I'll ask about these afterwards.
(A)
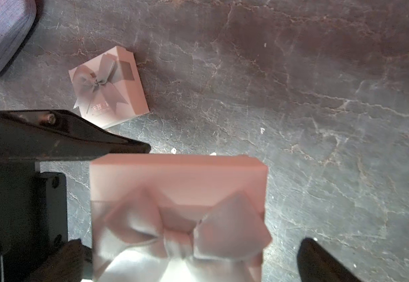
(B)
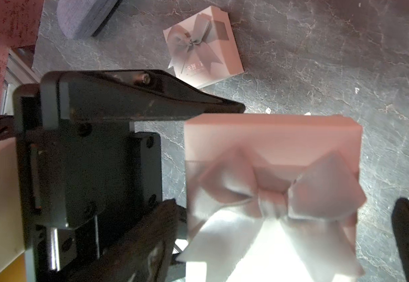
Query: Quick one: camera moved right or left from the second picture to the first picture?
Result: Right
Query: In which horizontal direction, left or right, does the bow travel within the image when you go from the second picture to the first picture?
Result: Left
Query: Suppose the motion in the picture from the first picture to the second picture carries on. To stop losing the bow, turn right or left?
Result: Right
